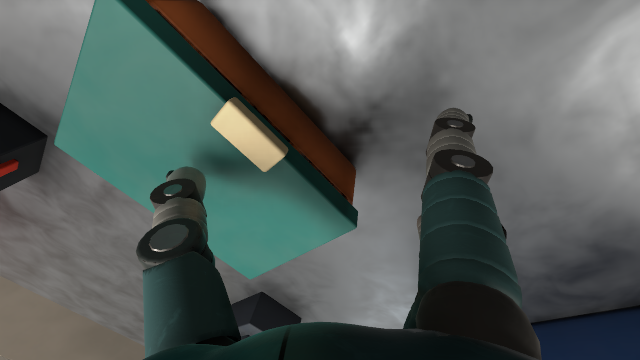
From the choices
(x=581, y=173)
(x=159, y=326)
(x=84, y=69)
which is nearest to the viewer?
(x=159, y=326)

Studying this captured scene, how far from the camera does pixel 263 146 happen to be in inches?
5.18

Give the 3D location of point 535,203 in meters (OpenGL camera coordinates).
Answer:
(0.186, -0.020, -0.211)

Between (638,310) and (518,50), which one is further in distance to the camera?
(638,310)

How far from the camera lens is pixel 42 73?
0.225 m

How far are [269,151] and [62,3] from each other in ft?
0.698

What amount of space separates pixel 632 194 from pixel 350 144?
8.80 inches

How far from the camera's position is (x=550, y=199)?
8.10 inches

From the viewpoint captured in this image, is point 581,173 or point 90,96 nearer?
point 90,96

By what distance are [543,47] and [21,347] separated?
141.50 inches

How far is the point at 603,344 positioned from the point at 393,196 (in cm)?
27.1

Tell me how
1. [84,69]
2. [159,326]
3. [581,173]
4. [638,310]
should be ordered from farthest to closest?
[638,310] > [581,173] > [84,69] > [159,326]

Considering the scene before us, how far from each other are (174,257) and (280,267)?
0.874ft

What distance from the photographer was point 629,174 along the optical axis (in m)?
0.183

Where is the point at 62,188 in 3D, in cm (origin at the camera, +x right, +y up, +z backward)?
(-34.0, -1.1, -32.2)

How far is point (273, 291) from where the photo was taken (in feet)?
1.238

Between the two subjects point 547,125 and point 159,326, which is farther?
point 547,125

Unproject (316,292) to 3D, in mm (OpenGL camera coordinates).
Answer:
(-5, -165, -357)

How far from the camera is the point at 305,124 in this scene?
0.187 meters

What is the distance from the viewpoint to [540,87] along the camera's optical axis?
16.1cm

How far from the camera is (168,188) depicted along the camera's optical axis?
0.393 feet

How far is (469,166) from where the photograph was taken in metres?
0.075

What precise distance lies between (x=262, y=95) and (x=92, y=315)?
0.792 meters
